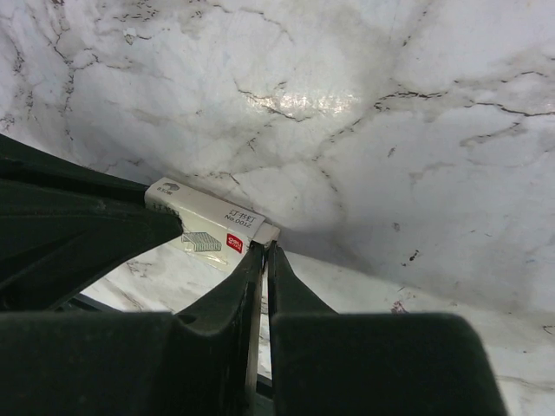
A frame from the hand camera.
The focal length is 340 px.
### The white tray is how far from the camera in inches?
The camera can't see the white tray from here.

### What depth does the camera see the box at in inches?
Approx. 6.0 in

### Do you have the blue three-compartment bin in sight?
Nope

